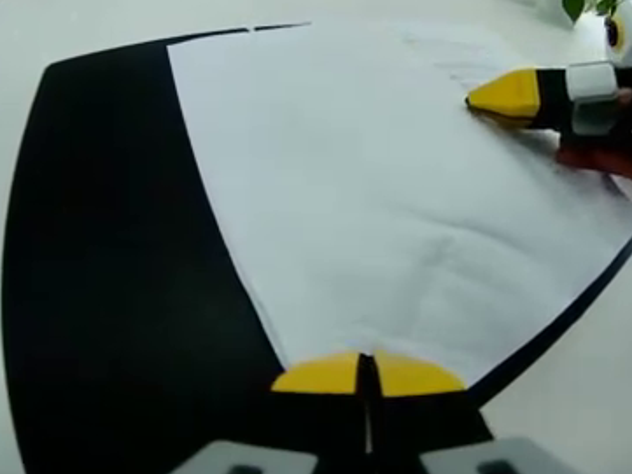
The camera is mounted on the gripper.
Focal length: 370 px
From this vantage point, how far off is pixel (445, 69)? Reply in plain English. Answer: Maybe 27.2 centimeters.
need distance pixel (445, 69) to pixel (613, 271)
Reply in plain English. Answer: 21.0 centimeters
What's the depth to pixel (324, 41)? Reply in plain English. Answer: The camera is 27.6 centimeters from pixel (324, 41).
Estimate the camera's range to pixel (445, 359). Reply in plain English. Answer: Roughly 12.9 centimeters from the viewpoint.
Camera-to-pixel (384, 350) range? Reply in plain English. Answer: About 13.0 centimeters.
